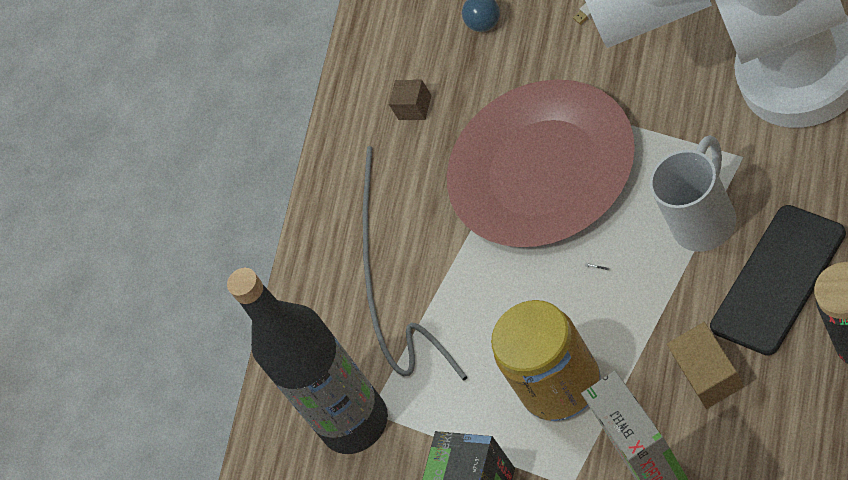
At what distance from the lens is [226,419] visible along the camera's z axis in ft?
12.465

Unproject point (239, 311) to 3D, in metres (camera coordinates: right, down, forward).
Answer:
(-0.283, 0.109, 3.892)

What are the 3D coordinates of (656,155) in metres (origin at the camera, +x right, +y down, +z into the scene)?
(0.246, -0.089, 2.690)

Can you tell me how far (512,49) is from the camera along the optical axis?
282.7 cm

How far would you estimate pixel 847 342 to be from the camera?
2436 mm

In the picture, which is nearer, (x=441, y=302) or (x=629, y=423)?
(x=629, y=423)

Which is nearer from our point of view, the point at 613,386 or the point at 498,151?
the point at 613,386

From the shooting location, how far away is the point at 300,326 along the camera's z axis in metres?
2.467

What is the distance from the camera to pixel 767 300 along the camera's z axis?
8.356 ft

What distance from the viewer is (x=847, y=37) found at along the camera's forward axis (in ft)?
8.668

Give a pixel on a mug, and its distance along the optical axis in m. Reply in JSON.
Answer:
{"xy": [694, 197], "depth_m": 2.642}

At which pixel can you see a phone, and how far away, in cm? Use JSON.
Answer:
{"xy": [777, 279], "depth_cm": 255.5}

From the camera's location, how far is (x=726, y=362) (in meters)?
2.498

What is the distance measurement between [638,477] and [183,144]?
188.0 cm

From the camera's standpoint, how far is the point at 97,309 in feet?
13.081

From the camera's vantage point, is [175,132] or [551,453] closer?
[551,453]

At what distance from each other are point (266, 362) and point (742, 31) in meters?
0.574

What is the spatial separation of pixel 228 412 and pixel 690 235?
4.490ft

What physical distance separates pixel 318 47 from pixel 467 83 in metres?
1.308
